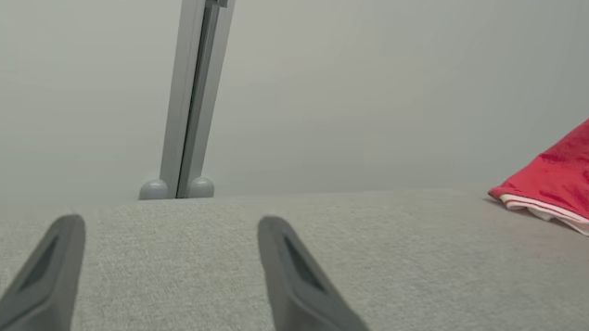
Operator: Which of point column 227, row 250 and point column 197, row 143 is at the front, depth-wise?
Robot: Point column 227, row 250
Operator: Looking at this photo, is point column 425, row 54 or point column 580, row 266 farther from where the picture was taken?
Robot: Point column 425, row 54
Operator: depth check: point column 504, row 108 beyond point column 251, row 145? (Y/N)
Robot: Y
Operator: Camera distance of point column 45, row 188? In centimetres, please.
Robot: 51.3 centimeters
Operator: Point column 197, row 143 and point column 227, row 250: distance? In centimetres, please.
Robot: 38.0 centimeters
